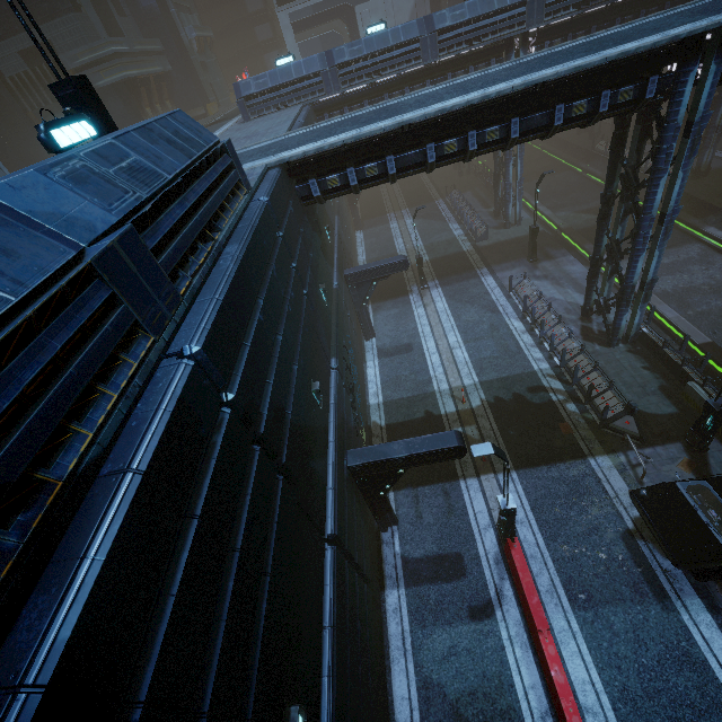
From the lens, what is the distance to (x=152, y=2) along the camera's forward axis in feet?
104

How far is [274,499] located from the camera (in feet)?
19.6

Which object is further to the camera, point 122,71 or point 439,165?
point 122,71

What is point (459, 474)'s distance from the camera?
15.1 m

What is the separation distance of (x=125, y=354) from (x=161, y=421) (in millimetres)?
974

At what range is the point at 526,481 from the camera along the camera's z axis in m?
14.2

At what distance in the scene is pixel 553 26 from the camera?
21.1 metres

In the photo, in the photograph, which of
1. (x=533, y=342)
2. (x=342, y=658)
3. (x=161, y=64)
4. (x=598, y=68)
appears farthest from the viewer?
(x=161, y=64)

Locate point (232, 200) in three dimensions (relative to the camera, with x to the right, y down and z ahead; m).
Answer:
(-2.90, -3.64, 8.17)

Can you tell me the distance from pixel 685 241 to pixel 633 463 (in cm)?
1928

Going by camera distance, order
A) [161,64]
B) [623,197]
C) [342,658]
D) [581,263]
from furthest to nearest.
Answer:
[161,64] > [581,263] > [623,197] > [342,658]

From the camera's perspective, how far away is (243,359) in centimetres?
591

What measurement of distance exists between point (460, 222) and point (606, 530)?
26.8 meters

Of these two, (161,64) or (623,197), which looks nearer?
(623,197)

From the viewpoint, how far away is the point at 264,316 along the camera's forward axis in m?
7.17

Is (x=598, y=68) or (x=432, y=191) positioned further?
(x=432, y=191)

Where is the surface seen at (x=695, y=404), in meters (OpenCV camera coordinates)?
(13.33, 1.73, 14.39)

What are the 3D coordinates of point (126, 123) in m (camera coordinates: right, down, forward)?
(-19.38, -19.66, 29.89)

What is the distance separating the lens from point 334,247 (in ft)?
67.5

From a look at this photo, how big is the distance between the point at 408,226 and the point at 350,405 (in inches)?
1016

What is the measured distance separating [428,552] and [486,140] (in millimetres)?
14340

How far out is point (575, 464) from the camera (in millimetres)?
14195

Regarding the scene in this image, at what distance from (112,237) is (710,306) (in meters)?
26.7
